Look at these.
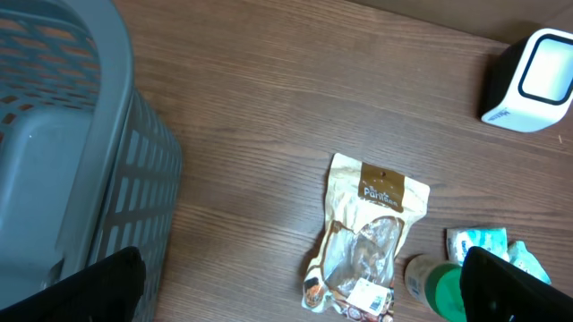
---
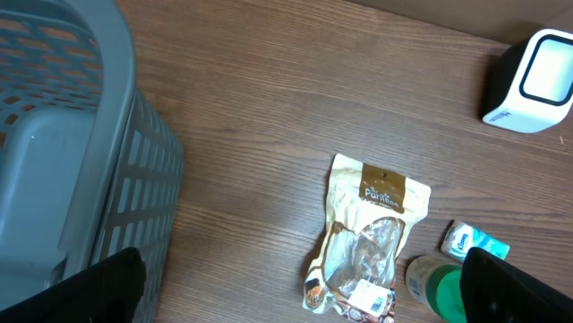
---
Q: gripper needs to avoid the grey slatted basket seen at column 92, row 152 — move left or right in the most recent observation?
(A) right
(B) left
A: (A) right
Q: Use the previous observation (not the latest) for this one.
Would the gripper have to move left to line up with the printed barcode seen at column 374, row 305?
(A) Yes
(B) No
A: (B) No
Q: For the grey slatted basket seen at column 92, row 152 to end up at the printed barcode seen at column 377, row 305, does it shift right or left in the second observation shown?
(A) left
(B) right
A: (B) right
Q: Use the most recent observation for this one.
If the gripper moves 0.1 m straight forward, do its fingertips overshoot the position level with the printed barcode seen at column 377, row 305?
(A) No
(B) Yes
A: (A) No
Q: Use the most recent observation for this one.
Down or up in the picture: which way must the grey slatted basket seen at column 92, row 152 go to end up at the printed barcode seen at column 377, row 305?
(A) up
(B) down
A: (B) down
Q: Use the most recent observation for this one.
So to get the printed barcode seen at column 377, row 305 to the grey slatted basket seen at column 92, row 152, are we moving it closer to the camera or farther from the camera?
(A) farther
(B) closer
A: (B) closer
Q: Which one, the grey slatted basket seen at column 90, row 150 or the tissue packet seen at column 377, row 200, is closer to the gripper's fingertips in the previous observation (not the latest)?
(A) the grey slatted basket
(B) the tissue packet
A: (A) the grey slatted basket
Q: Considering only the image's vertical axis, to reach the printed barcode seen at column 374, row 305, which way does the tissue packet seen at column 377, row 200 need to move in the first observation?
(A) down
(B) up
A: (A) down
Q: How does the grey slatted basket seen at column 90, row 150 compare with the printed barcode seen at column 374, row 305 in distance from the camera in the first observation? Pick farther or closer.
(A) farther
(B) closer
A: (B) closer
